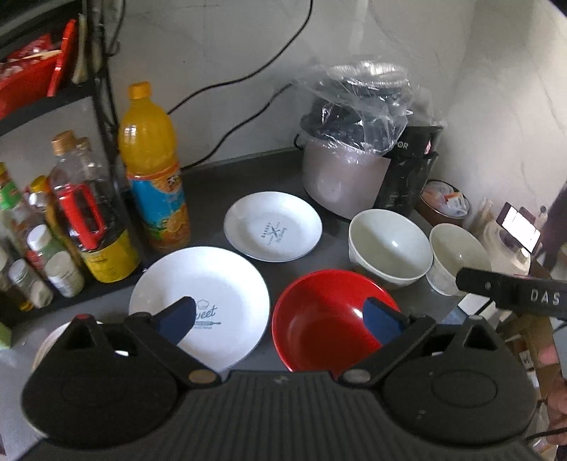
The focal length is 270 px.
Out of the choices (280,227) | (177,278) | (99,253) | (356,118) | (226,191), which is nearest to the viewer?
(99,253)

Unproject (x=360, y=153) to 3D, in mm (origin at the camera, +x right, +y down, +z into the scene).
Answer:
(128, -134, 393)

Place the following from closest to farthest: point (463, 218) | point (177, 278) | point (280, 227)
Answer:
point (177, 278)
point (280, 227)
point (463, 218)

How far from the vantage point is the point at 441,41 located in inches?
23.33

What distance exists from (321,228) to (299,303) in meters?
0.174

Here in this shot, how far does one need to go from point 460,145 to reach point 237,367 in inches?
46.16

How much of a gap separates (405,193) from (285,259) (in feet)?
0.842

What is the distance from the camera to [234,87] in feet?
1.544

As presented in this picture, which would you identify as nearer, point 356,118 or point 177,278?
point 356,118

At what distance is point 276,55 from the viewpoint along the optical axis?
45.1 cm

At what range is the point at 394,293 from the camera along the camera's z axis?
43.8 cm

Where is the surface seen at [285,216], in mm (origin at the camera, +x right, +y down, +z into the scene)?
(12, -43, 534)

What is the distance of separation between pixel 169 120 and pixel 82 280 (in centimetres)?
31.3

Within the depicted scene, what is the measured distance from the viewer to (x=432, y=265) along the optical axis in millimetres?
416

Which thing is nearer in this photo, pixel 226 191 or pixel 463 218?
pixel 226 191

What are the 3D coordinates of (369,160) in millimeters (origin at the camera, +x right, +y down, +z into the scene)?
(149, -129, 411)

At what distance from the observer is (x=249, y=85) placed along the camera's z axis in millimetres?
482

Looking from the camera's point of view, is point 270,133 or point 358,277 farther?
point 270,133

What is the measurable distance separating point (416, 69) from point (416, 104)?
19.35 inches

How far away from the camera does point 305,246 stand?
1.549ft

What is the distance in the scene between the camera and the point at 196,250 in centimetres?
42.0

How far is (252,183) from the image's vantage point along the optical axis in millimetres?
606

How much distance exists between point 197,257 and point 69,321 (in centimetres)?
27.0
